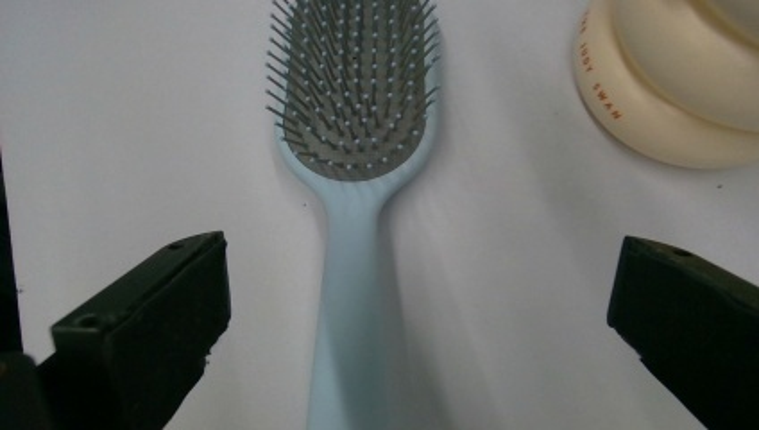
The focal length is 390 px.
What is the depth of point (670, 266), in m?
0.073
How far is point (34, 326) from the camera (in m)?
0.167
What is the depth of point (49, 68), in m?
0.199
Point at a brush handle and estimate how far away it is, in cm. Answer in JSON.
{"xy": [349, 380], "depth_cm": 14.4}
